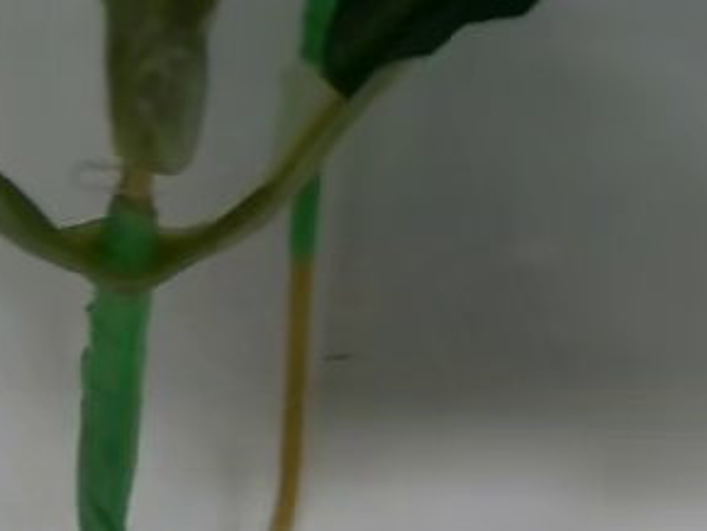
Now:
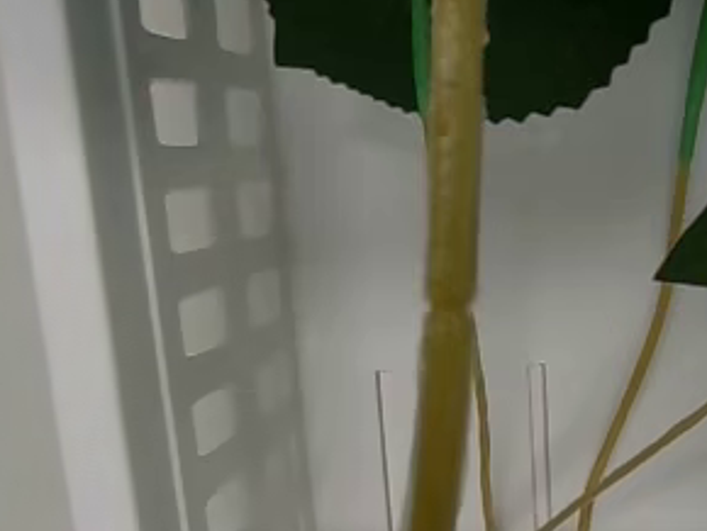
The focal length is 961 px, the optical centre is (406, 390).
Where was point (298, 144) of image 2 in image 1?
out of view
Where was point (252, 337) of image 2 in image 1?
out of view
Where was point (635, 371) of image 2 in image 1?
out of view
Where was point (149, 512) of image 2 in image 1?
out of view
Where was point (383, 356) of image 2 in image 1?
out of view
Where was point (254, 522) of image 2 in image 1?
out of view
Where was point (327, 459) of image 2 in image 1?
out of view
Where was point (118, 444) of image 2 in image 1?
out of view
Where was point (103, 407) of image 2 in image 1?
out of view
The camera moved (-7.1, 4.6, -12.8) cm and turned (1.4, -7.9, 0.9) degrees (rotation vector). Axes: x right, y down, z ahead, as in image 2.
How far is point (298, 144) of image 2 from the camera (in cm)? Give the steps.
In image 1: out of view, so can't triangulate
Depth by eye ≈ 28.8 cm
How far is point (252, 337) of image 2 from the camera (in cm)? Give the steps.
In image 1: out of view, so can't triangulate
Depth by eye ≈ 27.3 cm
